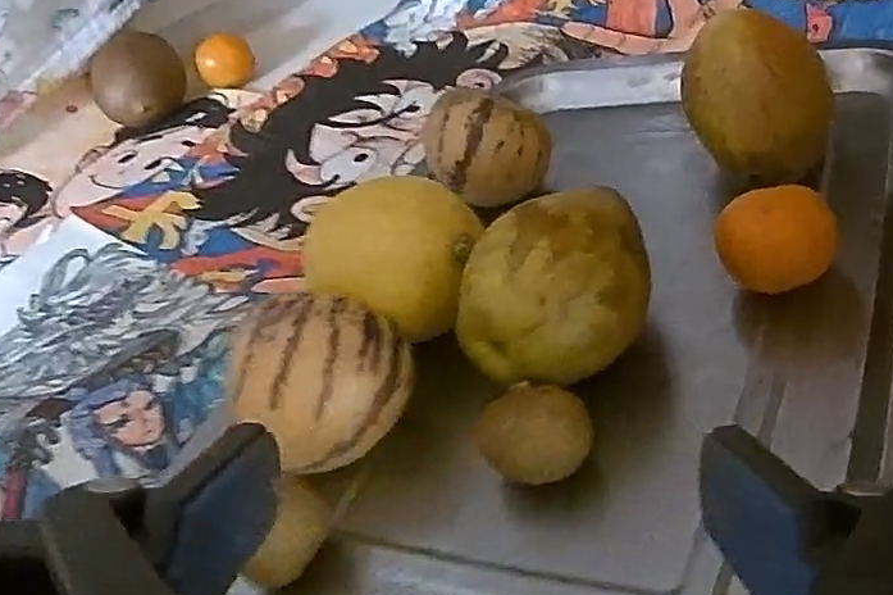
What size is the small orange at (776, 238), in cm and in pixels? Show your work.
Real size ≈ 3.6 cm
Opposite edges: (718, 258), (835, 219)
Size in pixels = √((835 − 718)² + (258 − 219)²) = 123 px
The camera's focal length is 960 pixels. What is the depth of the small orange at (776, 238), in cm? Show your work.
Depth = focal length × real size / size in pixels = 960 × 3.6 / 123 = 28.1 cm
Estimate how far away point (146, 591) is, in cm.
7.0
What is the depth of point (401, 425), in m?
0.28
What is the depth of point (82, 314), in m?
0.36
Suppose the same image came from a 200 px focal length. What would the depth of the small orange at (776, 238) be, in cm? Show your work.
Depth = focal length × real size / size in pixels = 200 × 3.6 / 123 = 5.9 cm
